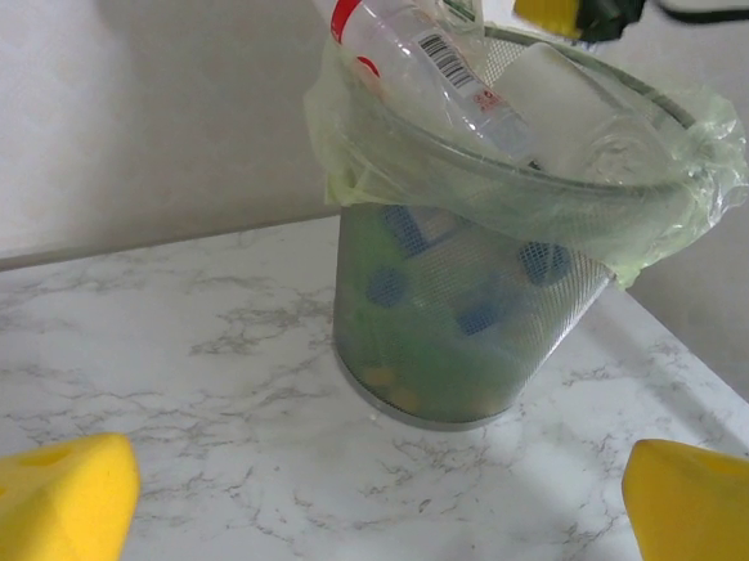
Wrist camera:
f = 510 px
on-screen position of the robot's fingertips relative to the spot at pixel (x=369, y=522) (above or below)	above
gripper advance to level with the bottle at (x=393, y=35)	30.2 cm
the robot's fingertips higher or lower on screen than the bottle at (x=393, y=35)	lower
